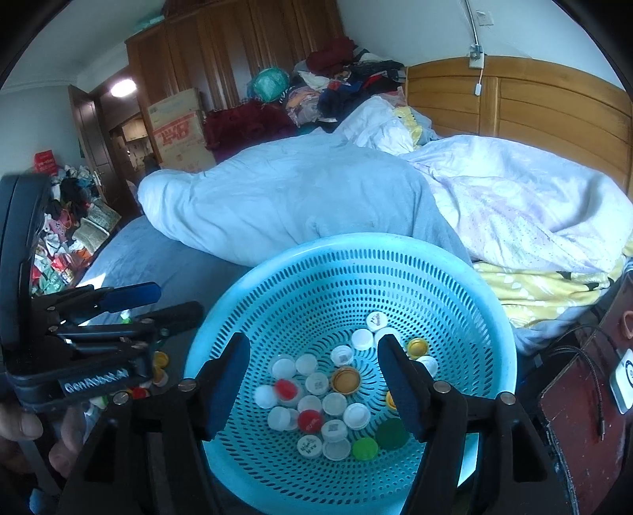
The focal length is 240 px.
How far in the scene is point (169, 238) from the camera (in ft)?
2.693

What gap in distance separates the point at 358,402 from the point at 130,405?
273 millimetres

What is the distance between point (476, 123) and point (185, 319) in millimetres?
1198

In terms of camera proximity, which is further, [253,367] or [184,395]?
[253,367]

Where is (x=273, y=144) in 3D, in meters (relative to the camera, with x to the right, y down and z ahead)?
(-0.197, -0.672, 1.125)

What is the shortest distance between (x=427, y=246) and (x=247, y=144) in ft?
4.992

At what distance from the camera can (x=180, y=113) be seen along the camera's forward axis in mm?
1311

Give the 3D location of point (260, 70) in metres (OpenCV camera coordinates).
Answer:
(-0.428, -1.709, 1.477)

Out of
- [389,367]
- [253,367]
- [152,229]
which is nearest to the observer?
[389,367]

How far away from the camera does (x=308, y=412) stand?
0.264 m

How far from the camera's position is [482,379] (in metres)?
0.181

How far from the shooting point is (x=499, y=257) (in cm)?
30.8

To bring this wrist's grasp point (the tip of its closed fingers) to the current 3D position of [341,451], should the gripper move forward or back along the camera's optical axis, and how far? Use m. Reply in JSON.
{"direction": "forward", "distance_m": 0.092}

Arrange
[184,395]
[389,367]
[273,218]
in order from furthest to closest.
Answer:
[273,218]
[389,367]
[184,395]

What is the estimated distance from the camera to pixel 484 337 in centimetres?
20.1

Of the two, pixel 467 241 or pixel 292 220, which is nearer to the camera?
pixel 467 241

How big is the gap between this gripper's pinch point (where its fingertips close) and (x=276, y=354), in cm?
24.3

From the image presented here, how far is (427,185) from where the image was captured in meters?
0.424

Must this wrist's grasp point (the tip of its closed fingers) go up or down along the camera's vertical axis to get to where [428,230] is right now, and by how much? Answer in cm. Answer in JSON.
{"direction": "up", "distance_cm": 10.8}

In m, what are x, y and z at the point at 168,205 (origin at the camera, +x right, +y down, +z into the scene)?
(-0.603, -0.294, 0.872)

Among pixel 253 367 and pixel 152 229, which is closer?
pixel 253 367

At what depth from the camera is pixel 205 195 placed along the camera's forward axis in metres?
0.904

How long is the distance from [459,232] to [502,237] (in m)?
0.081

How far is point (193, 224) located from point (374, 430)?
776 millimetres

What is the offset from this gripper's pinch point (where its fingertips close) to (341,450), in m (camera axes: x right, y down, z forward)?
(0.033, 0.162, 0.093)

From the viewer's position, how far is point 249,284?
33.9cm

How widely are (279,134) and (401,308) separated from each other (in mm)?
1532
